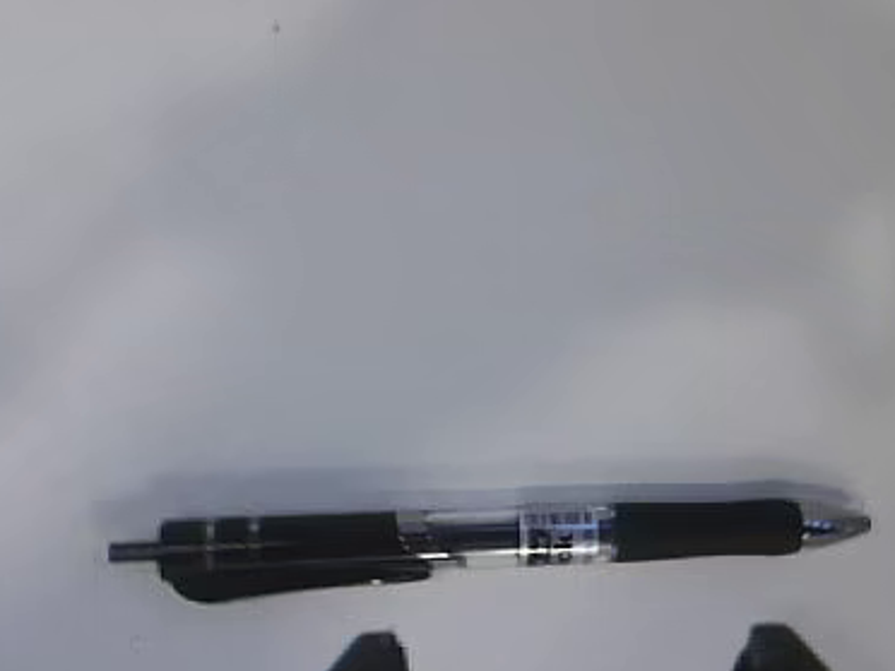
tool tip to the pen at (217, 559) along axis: 87 mm
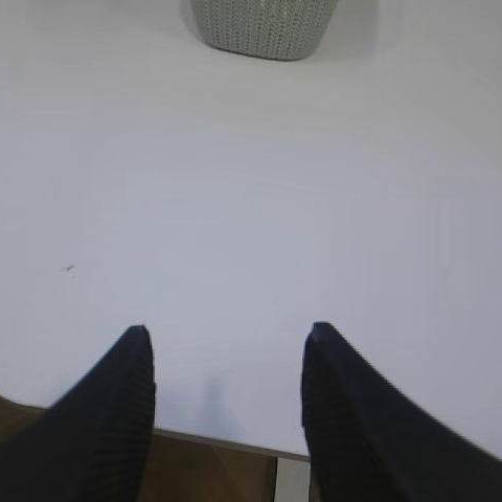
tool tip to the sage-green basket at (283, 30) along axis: 421 mm
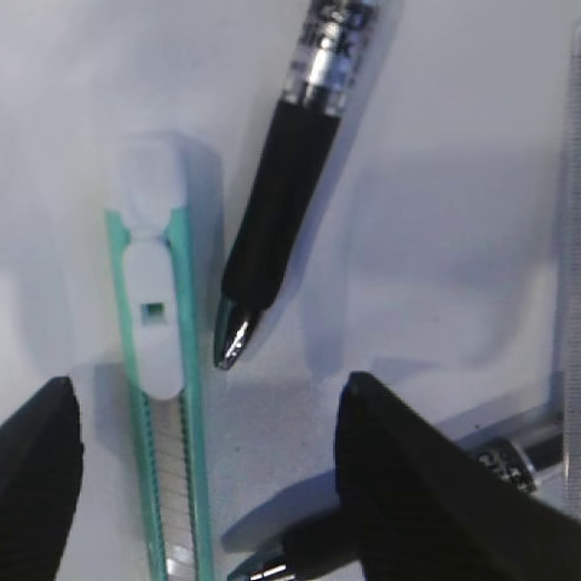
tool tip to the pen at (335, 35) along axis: 7 mm
